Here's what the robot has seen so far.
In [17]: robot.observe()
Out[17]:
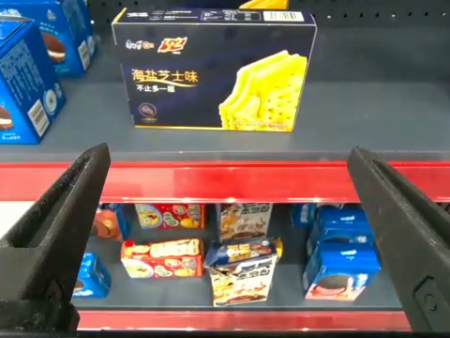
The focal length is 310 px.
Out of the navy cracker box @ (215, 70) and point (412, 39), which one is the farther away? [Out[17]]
I think point (412, 39).

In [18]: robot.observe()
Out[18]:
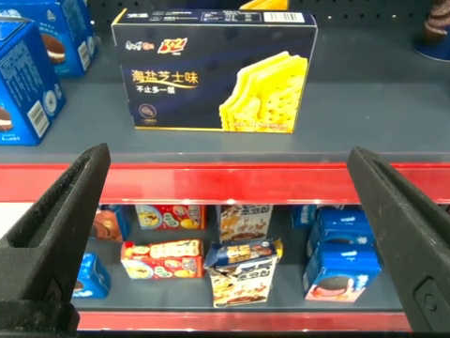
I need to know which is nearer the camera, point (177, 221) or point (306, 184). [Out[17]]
That's point (306, 184).

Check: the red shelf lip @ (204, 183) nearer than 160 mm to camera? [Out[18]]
No

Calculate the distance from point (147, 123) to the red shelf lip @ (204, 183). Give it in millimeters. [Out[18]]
That's roughly 91 mm.

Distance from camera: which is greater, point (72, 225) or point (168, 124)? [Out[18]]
Point (168, 124) is deeper.

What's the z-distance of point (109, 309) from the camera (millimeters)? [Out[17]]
Point (109, 309) sits about 587 mm away.

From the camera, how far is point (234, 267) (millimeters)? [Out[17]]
It's about 507 mm away.

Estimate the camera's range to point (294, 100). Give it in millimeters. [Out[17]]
295 mm or so.

